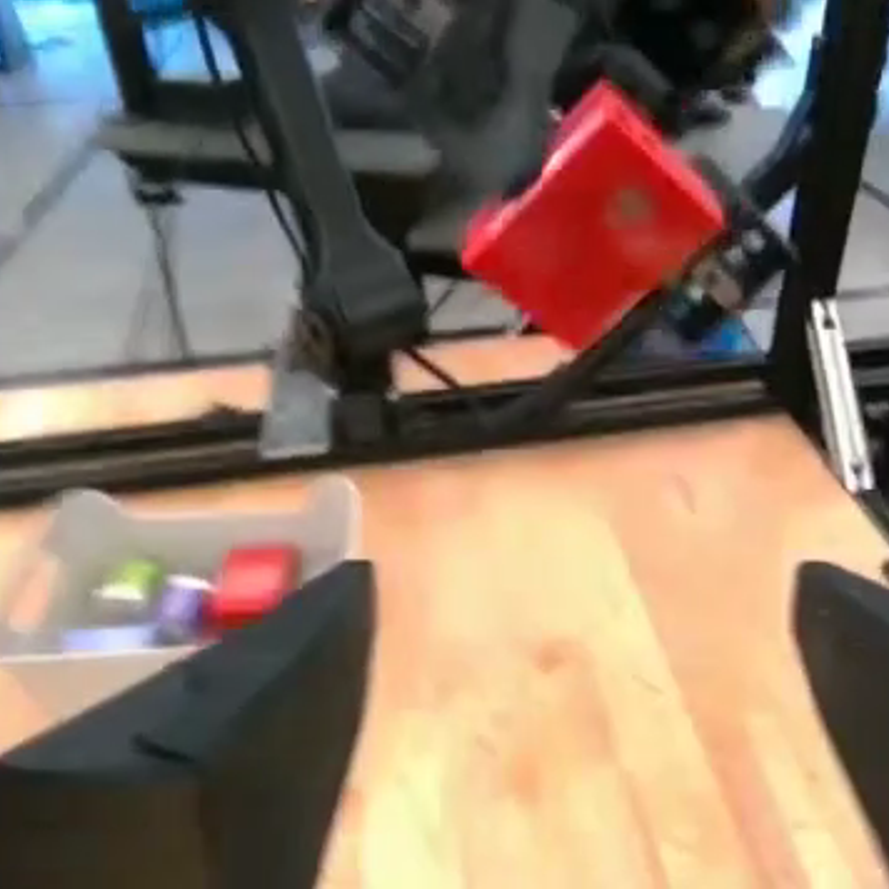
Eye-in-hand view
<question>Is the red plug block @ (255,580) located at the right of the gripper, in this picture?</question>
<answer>No</answer>
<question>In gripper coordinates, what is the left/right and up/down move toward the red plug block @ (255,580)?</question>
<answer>Left: 6.8 in / down: 7.8 in</answer>
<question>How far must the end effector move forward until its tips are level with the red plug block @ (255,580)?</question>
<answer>14.0 in</answer>
